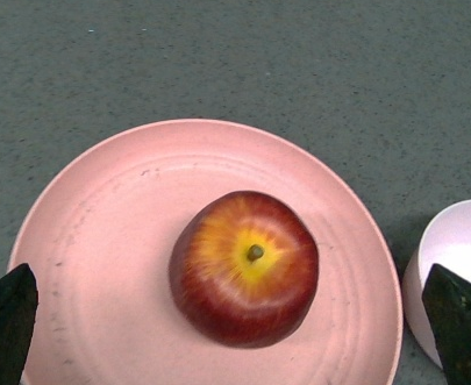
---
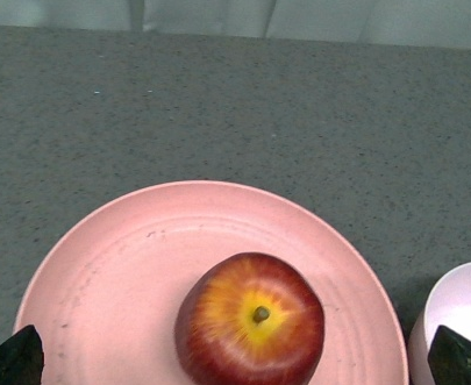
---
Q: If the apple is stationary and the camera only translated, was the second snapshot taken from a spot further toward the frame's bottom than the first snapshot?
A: no
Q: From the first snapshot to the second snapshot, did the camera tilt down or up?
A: up
